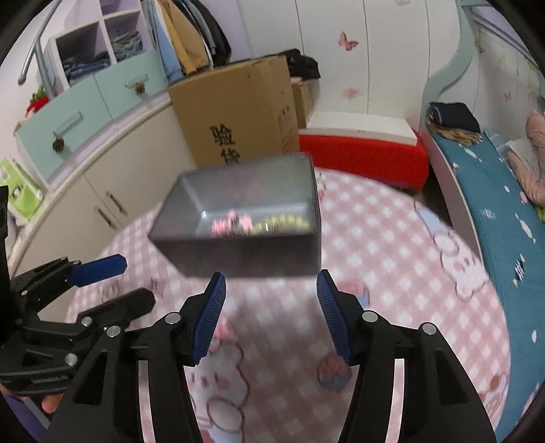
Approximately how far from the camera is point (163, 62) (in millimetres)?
673

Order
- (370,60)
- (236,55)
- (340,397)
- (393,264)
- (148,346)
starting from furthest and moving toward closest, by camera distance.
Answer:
(236,55), (370,60), (393,264), (340,397), (148,346)

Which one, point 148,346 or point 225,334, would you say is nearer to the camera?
point 148,346

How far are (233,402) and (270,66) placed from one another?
0.873 meters

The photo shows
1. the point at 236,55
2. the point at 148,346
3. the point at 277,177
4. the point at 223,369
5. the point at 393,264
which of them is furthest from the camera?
the point at 236,55

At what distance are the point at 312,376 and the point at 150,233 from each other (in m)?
0.176

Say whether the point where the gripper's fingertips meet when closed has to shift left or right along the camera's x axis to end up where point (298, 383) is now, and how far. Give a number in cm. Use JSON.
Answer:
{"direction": "right", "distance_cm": 2.1}

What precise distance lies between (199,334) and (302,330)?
105 millimetres

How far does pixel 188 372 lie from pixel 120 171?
2.469 feet

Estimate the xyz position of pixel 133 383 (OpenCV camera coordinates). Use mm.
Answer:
(-50, 58, 49)

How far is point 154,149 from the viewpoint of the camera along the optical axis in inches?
29.49

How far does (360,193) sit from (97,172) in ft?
2.530

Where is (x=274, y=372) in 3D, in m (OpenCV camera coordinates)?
(0.004, 0.112, 0.134)

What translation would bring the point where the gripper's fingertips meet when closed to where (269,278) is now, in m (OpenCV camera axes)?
(-0.001, 0.011, 0.061)

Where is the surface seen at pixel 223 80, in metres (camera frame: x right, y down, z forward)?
(-0.159, -0.513, 0.600)

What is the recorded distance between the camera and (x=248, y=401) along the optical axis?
12.0 centimetres

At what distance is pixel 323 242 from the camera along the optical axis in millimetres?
205

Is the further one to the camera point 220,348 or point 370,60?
point 370,60

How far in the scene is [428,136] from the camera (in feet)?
2.914

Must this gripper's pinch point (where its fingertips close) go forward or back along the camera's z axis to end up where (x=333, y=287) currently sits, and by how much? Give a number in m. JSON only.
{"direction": "back", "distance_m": 0.031}

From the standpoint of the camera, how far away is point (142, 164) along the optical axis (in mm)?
708

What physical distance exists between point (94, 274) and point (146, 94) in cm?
95.2

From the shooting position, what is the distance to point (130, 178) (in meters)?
0.671

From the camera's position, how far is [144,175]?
28.78 inches

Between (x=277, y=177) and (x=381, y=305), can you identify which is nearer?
(x=381, y=305)

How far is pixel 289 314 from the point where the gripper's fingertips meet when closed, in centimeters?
5.3

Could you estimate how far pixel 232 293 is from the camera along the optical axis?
0.612 feet
